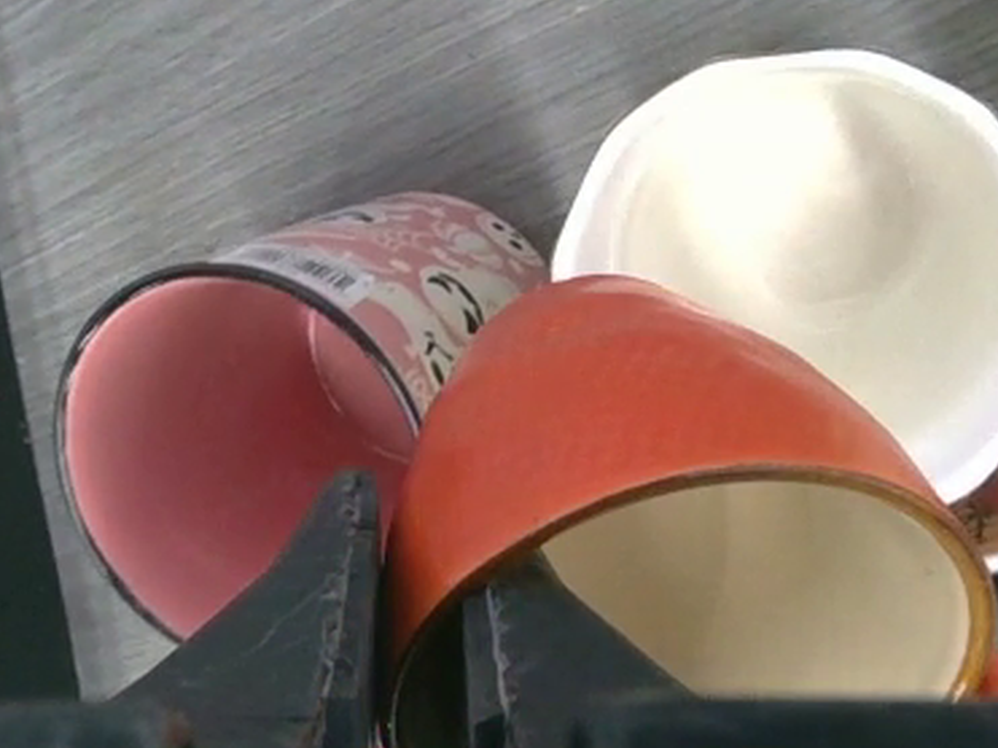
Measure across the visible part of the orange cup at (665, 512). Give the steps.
Real size ≈ 5.1 cm
Edge pixels: (385, 585), (903, 452)
Size in the image = √((903 - 385)² + (585 - 452)²) = 535 px
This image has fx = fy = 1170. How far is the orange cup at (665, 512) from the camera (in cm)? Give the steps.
Depth = focal length × real size / size in the image = 1170 × 5.1 / 535 = 11.2 cm
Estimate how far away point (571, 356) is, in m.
0.120
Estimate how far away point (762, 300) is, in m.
0.284
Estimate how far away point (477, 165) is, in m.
0.321
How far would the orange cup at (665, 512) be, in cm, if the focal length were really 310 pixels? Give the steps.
Depth = focal length × real size / size in the image = 310 × 5.1 / 535 = 3.0 cm
